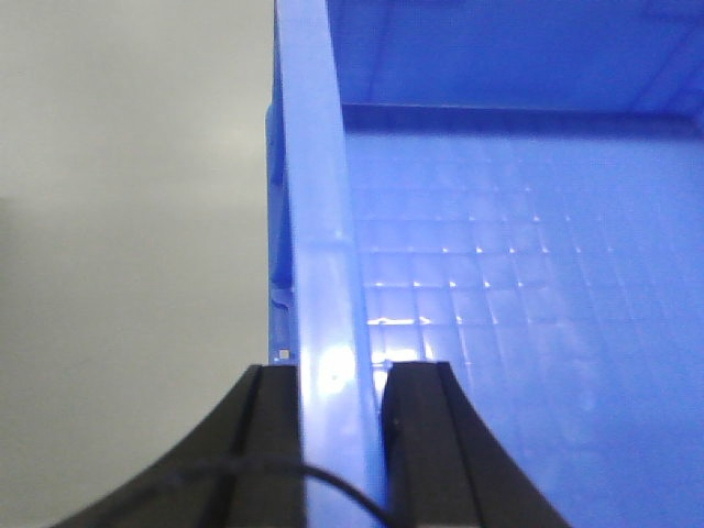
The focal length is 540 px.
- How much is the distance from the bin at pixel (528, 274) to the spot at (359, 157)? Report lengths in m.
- 0.134 meters
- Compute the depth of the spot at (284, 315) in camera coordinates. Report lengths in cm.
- 35.8 centimeters
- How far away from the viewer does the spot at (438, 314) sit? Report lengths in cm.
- 29.6 centimeters
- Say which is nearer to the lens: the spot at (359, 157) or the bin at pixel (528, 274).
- The bin at pixel (528, 274)
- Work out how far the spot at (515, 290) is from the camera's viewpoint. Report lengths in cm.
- 31.1 centimeters
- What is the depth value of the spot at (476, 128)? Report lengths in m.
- 0.362 meters
